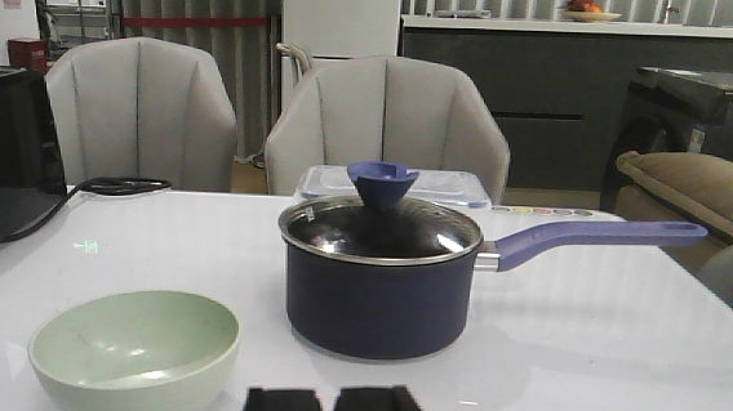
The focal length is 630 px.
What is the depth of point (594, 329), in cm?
57.6
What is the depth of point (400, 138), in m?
1.353
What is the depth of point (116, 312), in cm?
48.3
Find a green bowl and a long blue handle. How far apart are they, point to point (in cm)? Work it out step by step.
Green bowl: pixel (134, 357), depth ≈ 48.8 cm
Long blue handle: pixel (604, 236), depth ≈ 51.6 cm
Offset in the image plane ≈ 38.3 cm
Depth offset = 51.6 - 48.8 = 2.8 cm
Straight-line distance = sqrt(offset in the image plane^2 + depth offset^2) = sqrt(38.3^2 + 2.8^2) = 38.4 cm
